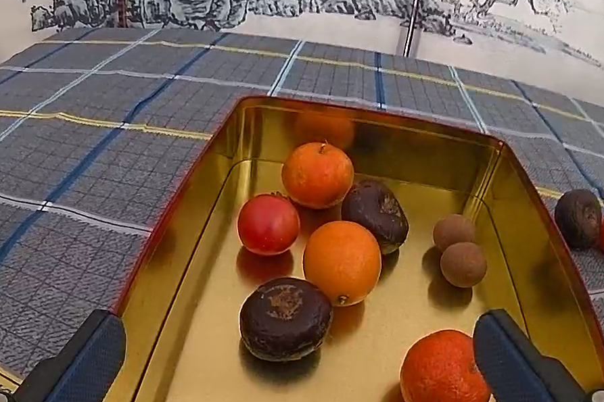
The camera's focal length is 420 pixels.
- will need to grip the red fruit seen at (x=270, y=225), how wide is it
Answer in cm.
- 3 cm
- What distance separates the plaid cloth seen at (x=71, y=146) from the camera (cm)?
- 28 cm
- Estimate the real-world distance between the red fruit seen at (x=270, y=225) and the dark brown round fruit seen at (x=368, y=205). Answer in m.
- 0.05 m
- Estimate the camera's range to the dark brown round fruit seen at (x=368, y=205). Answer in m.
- 0.21 m
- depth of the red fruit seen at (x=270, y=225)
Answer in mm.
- 196 mm
